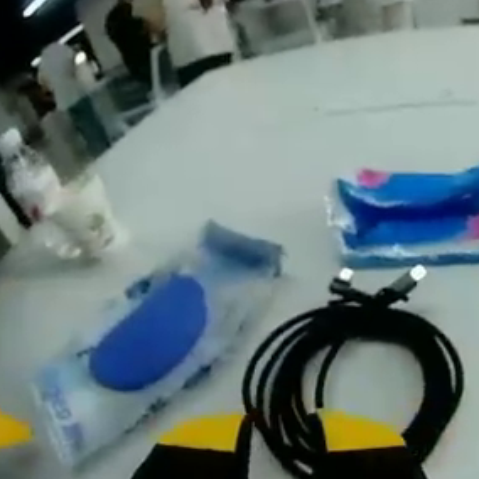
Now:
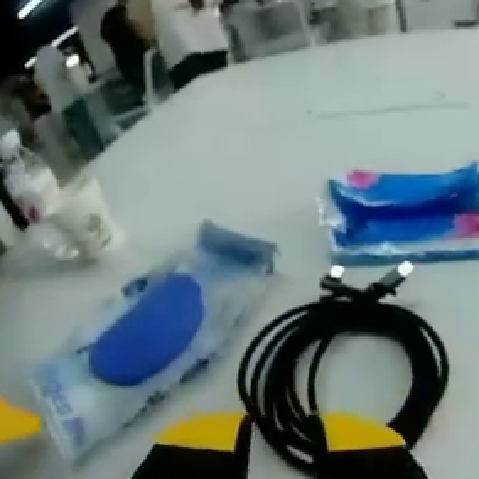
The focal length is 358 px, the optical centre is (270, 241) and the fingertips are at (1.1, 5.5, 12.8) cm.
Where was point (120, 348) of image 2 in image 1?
[122, 351]
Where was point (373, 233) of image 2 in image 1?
[384, 234]
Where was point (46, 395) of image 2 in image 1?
[45, 399]
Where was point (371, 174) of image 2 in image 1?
[381, 173]
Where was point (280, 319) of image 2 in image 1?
[287, 325]
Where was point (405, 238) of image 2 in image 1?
[417, 240]
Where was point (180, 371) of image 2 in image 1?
[183, 377]
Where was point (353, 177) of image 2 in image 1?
[362, 177]
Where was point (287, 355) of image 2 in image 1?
[294, 362]
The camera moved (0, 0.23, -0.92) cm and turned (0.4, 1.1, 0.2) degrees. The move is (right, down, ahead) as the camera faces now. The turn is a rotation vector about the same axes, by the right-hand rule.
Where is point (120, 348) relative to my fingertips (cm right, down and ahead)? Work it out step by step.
Match in image 1: (122, 351)
Lens distortion: too large to triangulate
Depth ≈ 24.5 cm
Right of the camera ≈ -11.3 cm
Down from the camera ≈ 8.0 cm
From the fingertips = (right, down, depth) − fingertips = (-11.3, 8.0, 24.5) − (1.1, 5.5, 12.8) = (-12.4, 2.5, 11.7) cm
Would closing now pinch that exact spot? no
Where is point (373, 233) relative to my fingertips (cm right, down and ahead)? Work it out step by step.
Match in image 1: (384, 234)
Lens distortion: small
With the camera's turn undone = (384, 234) rotated by (-0.4, -1.1, -0.2) degrees = (376, 236)
Disparity in x = 376 − 373 = 3 px, too small to triangulate
Depth ≈ 25.9 cm
Right of the camera ≈ 7.7 cm
Down from the camera ≈ -0.6 cm
From the fingertips = (right, down, depth) − fingertips = (7.7, -0.6, 25.9) − (1.1, 5.5, 12.8) = (6.6, -6.1, 13.1) cm
Would closing now pinch that exact spot? no
